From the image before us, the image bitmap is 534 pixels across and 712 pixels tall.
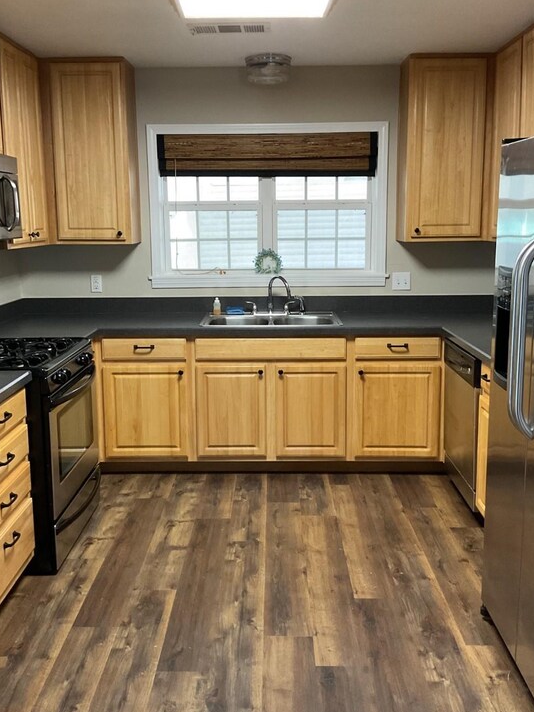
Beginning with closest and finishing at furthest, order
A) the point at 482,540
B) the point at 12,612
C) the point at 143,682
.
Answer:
the point at 143,682, the point at 12,612, the point at 482,540

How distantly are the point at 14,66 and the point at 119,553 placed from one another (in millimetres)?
2474

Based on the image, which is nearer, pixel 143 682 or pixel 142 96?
pixel 143 682

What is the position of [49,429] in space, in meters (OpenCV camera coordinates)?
(-0.91, 0.31, 2.77)

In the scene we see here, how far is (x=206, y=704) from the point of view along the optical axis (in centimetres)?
210

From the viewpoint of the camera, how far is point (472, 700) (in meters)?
2.11

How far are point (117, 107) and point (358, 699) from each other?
3155mm

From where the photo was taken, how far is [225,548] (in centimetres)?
308

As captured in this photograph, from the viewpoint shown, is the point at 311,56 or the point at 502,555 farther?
the point at 311,56

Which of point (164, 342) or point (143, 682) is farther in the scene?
point (164, 342)

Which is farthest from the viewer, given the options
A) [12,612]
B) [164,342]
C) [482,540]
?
[164,342]

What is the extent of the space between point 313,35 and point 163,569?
2.64 m

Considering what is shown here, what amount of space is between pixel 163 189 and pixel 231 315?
2.98ft

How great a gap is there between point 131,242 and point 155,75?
3.45ft

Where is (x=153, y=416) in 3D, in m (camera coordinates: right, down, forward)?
(-0.66, 0.35, 3.82)

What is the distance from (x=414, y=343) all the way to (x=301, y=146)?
1.41 metres

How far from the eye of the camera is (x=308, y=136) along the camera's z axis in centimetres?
404

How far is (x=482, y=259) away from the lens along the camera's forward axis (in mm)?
4217

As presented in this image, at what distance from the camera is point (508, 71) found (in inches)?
135

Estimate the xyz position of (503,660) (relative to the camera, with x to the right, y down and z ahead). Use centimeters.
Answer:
(80, 103, 230)

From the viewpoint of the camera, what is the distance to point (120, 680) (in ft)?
7.24

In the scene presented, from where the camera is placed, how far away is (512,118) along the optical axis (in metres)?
3.39

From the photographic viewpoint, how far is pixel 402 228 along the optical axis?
12.9 feet
